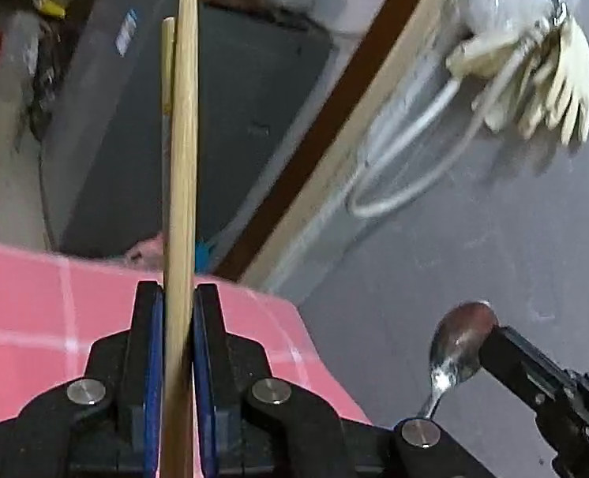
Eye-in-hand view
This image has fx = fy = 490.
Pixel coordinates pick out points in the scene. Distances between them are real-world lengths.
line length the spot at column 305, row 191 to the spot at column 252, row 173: 411 millimeters.
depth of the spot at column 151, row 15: 899 millimeters.
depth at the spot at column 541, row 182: 719 millimeters.
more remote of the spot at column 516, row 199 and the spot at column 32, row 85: The spot at column 32, row 85.
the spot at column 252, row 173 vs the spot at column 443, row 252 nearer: The spot at column 443, row 252.
